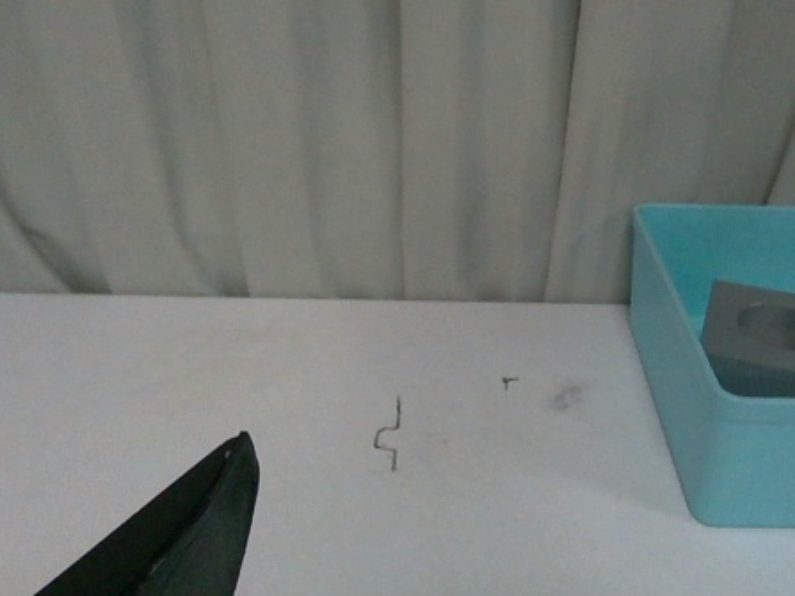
sensor-to-gray cube seen at (774, 342) distance: 0.43 metres.
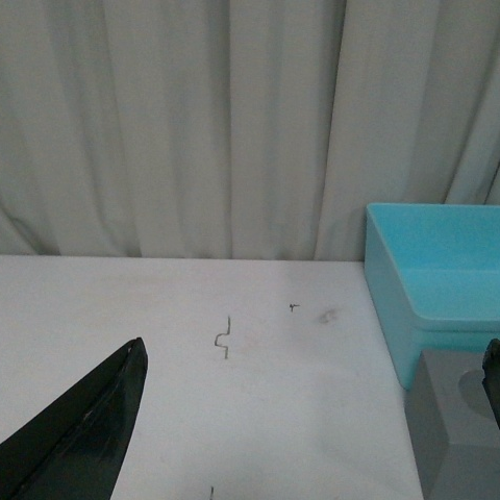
sensor-to-gray cube distance: 0.28 metres.
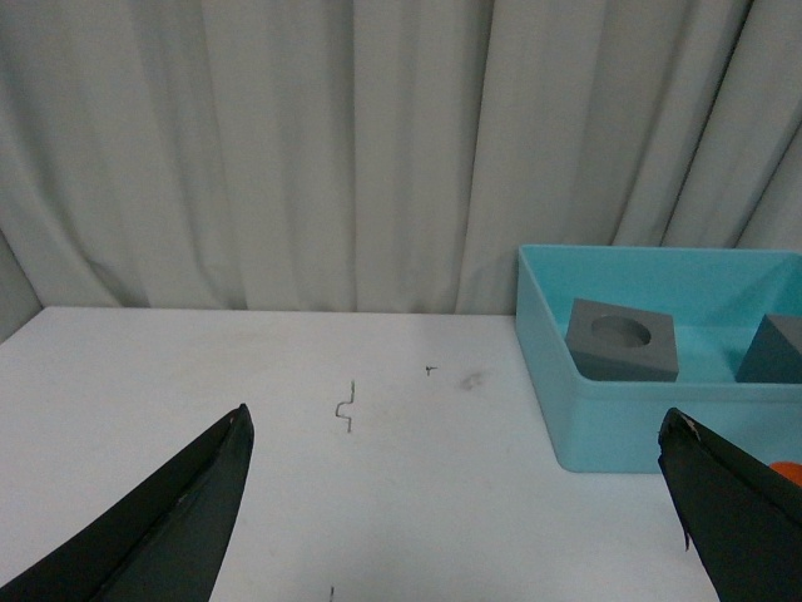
sensor-to-blue box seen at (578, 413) distance: 0.37 metres.
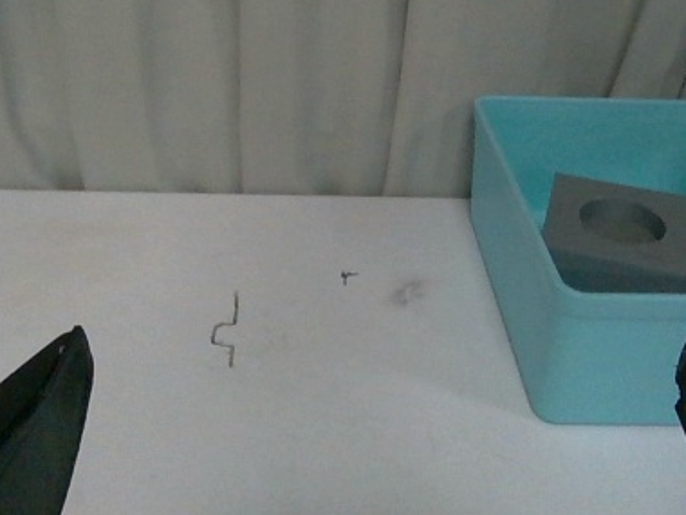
sensor-to-blue box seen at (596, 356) distance: 0.37 metres.
